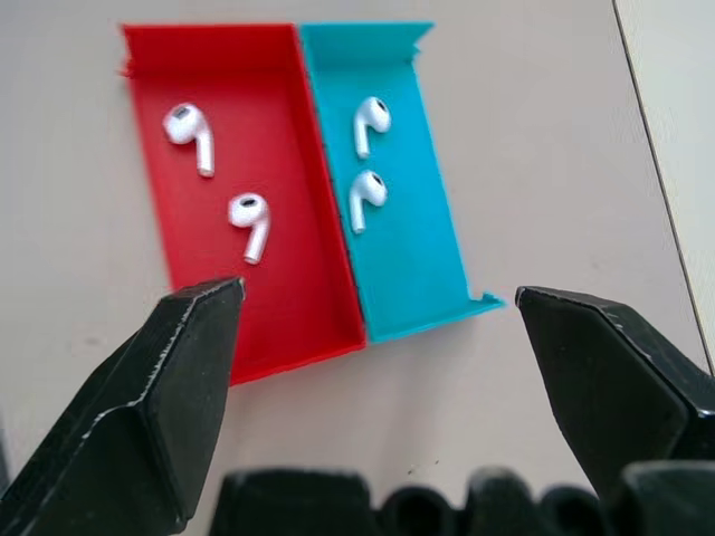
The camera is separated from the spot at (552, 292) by 3.7 in.
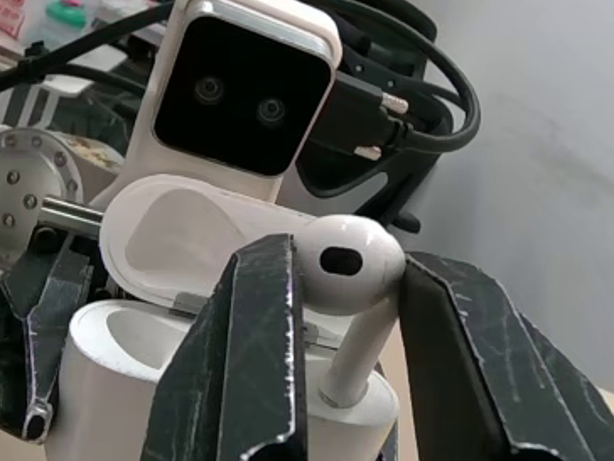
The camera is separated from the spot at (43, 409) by 4.1 in.
